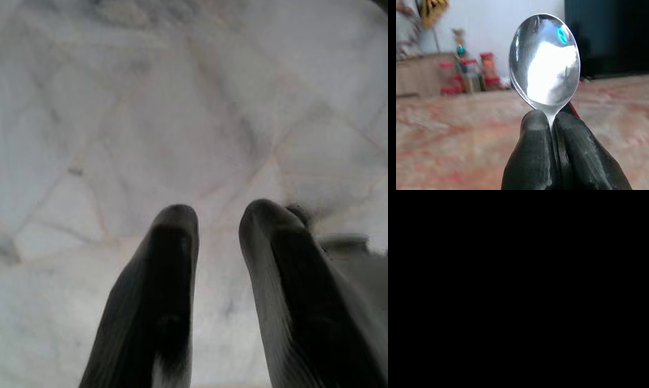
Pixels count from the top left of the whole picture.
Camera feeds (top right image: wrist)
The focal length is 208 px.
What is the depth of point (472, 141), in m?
0.466
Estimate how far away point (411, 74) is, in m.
0.990
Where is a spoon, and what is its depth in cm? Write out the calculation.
Location: (545, 61)
Opposite edges: (515, 35), (575, 90)
Size in pixels = √((575 − 515)² + (90 − 35)²) = 81 px
Physical size ≈ 4.6 cm
Depth = focal length × physical size ÷ size in pixels = 208 × 4.6 ÷ 81 = 11.8 cm
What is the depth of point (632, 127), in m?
0.453
